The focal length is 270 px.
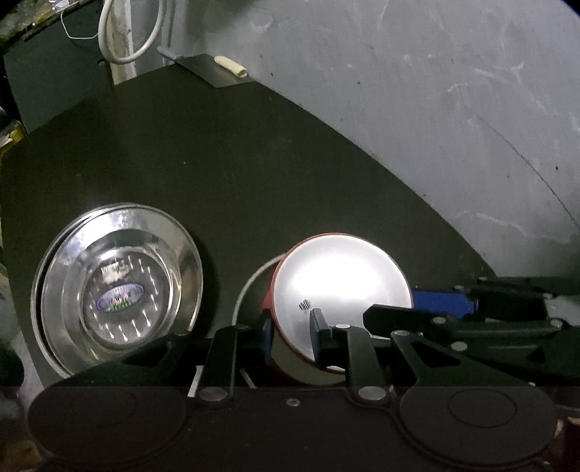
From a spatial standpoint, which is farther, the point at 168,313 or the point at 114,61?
the point at 114,61

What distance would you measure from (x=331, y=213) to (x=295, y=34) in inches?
11.37

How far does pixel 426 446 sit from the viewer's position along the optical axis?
0.123 feet

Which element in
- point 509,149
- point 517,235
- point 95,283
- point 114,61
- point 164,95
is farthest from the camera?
point 114,61

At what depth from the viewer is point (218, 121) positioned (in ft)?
1.130

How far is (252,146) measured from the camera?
1.079ft

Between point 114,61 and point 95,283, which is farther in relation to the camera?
point 114,61

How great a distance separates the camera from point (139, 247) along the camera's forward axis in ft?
0.703

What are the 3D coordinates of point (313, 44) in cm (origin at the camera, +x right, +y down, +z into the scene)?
(2.7, -29.7, 30.9)

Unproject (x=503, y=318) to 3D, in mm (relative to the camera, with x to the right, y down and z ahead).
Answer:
(139, 47, 135)

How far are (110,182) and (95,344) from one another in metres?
0.192

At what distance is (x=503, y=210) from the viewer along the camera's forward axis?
26.2cm

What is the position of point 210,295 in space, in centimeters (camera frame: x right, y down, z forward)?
(-7.3, 4.1, 22.5)

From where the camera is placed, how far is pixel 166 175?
280mm

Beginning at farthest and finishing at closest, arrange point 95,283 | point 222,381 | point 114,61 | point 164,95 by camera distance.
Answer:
1. point 114,61
2. point 164,95
3. point 95,283
4. point 222,381

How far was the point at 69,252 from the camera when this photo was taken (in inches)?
7.25

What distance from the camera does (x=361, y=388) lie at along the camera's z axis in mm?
60

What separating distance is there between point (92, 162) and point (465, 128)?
46.8 cm

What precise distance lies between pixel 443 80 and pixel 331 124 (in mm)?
191

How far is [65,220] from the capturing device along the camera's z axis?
223 mm

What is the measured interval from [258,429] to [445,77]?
34.4cm

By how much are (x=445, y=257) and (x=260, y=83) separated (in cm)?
41.7

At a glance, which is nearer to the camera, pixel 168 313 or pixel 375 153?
pixel 168 313
